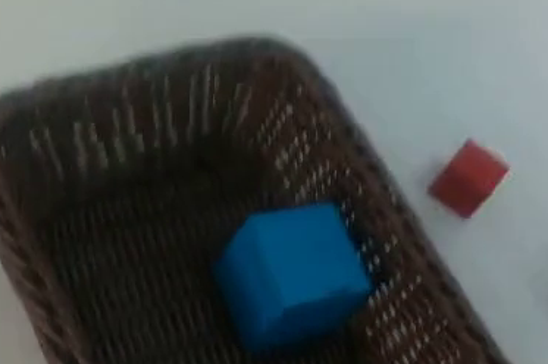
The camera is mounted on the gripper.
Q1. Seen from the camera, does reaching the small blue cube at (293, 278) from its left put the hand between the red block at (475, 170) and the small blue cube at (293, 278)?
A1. no

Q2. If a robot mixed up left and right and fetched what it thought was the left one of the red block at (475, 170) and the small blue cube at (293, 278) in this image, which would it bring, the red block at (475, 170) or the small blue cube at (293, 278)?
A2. the red block

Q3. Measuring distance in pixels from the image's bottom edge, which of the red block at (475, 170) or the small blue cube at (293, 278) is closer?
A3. the small blue cube

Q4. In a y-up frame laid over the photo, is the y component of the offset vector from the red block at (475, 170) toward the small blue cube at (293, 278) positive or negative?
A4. negative

